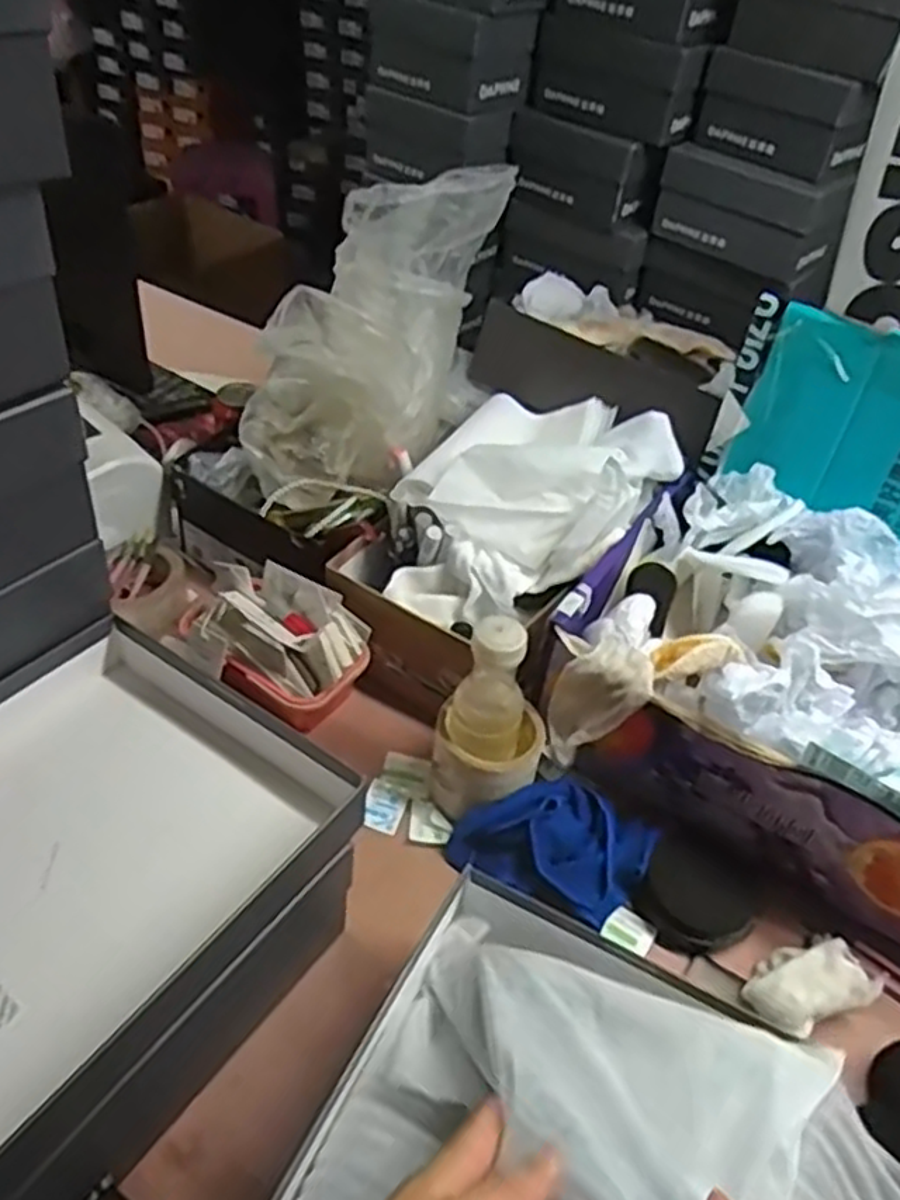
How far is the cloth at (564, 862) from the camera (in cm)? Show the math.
Edge pixels: (465, 813), (636, 887)
Physical span: about 14.8 cm
Apparent span = sqrt((636 - 465)^2 + (887 - 813)^2) = 186 px
Focal length: about 870 px
Depth = focal length * physical span / apparent span = 870 * 14.8 / 186 = 69.2 cm
